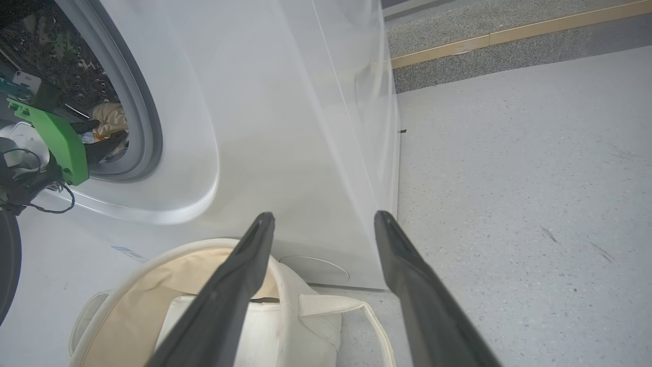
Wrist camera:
From the camera, how far is the spot at pixel <125, 299>?
[A] 70.6 cm
[B] 17.7 cm
[C] 35.3 cm
[D] 141.2 cm
=> C
For this image, determine the depth of the spot at pixel <198, 193>.
[A] 31.8 cm
[B] 8.2 cm
[C] 16.1 cm
[D] 4.1 cm
=> A
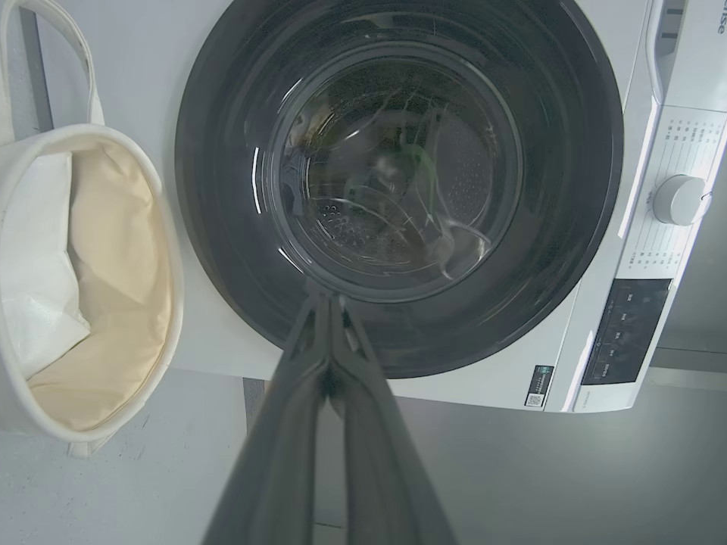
From the camera, how far is the door at pixel <567, 151>?
[A] 72.2 cm
[B] 22.7 cm
[C] 40.5 cm
=> C
For this image, determine the depth of the spot at pixel <527, 176>.
[A] 27.5 cm
[B] 64.9 cm
[C] 17.9 cm
[D] 42.3 cm
=> D
